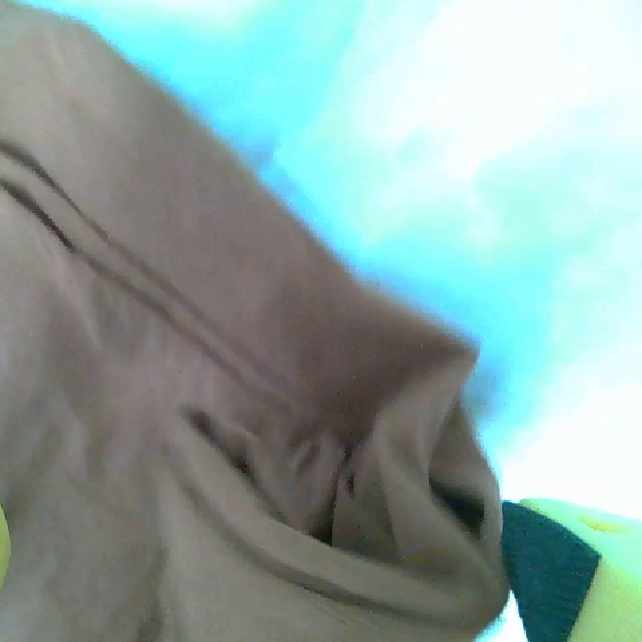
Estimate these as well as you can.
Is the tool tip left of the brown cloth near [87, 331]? no
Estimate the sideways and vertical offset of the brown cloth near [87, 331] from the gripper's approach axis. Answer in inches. It's 2.7 in left and 0.9 in down in the gripper's frame.
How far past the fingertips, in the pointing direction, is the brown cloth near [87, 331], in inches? 4.9 in ahead.
